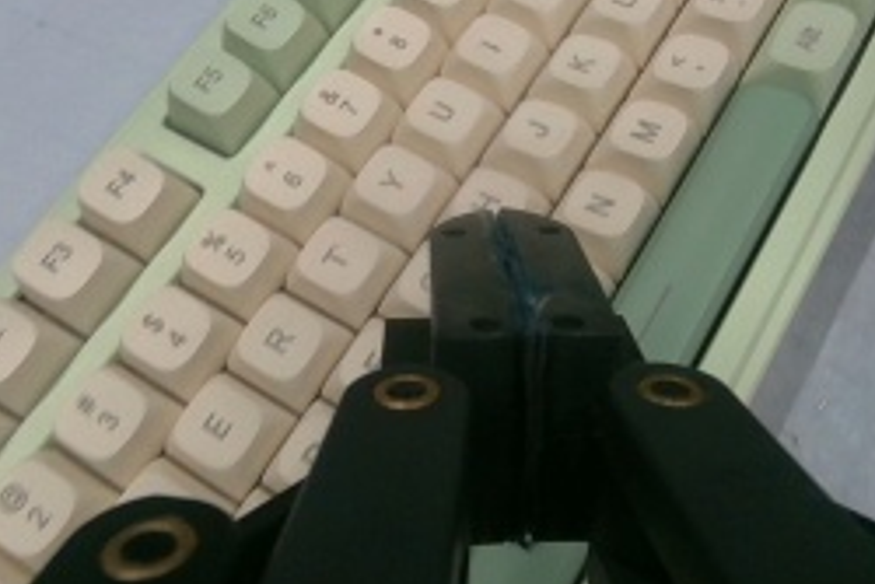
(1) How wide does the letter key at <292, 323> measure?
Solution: 17 millimetres.
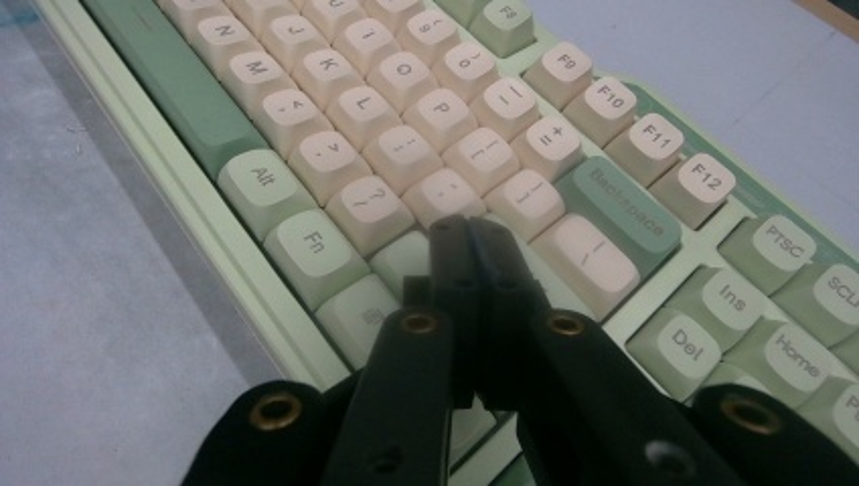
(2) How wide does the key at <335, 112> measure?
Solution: 16 millimetres.
